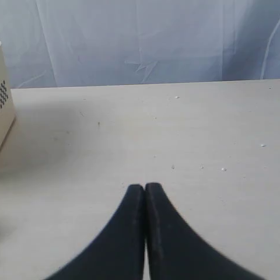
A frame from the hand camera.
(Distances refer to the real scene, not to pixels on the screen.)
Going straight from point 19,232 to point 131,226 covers 11.9 inches.
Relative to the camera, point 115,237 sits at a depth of 3.1 inches.
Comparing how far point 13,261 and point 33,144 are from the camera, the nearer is point 13,261.
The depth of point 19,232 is 13.5 inches.
